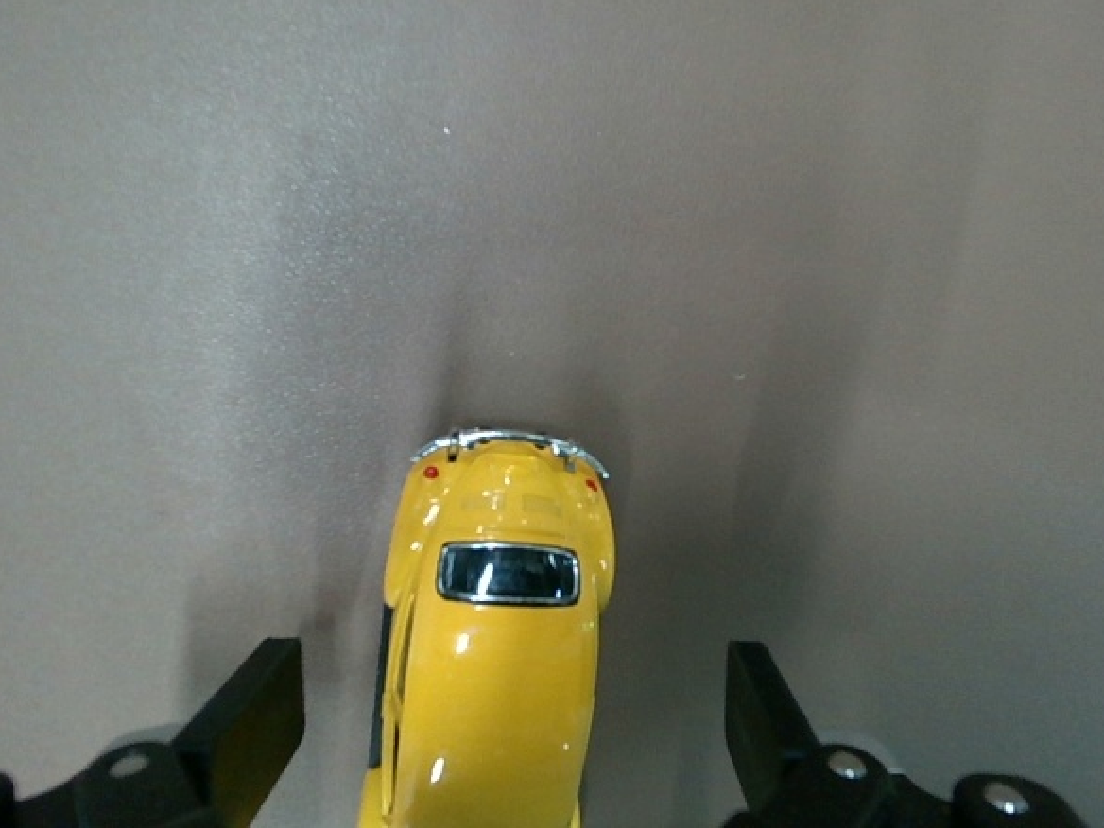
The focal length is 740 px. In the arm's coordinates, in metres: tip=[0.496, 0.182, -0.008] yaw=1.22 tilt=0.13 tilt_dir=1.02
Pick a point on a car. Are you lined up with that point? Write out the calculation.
Car: pixel (513, 730)
Where the gripper would land: (517, 659)
Gap right in the image ≈ -0.004 m
Gap up in the image ≈ 0.005 m (measured in the arm's xy plane; from this camera angle, the point appears below the landing spot)
Image right, in the arm's axes = (cos(yaw), sin(yaw)) = (cos(1.22), sin(1.22)) = (0.344, 0.939)
Image up, in the arm's axes = (-sin(yaw), cos(yaw)) = (-0.939, 0.344)
Move = gap right * image right + gap up * image up = -0.004 * (0.344, 0.939) + 0.005 * (-0.939, 0.344) = (-0.006, -0.002) m
Target = tip + move = (0.496, 0.182) + (-0.006, -0.002) = (0.490, 0.180) m
Distance to move = sqrt((-0.006)^2 + (-0.002)^2) = 0.006 m
Lined up (within 0.02 m)? 0.006 < 0.02, so yes
